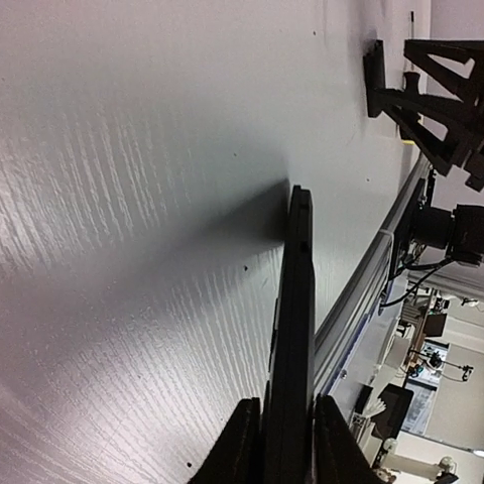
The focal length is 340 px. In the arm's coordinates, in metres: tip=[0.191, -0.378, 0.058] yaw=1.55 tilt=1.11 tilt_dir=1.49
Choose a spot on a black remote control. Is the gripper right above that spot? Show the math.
Black remote control: pixel (297, 333)
Spot straight below the gripper: (157, 352)
Gap right in the image ~ 0.014 m
Gap up in the image ~ 0.022 m
Image right, in the arm's axes = (cos(yaw), sin(yaw)) = (cos(1.55), sin(1.55)) = (0.021, 1.000)
Image up, in the arm's axes = (-sin(yaw), cos(yaw)) = (-1.000, 0.021)
Move = gap right * image right + gap up * image up = 0.014 * (0.021, 1.000) + 0.022 * (-1.000, 0.021) = (-0.022, 0.014) m
New position = tip + move = (0.191, -0.378) + (-0.022, 0.014) = (0.169, -0.364) m
Length of the move = sqrt((-0.022)**2 + 0.014**2) = 0.026 m
Lined up (within 0.02 m)? 0.026 >= 0.02, so no
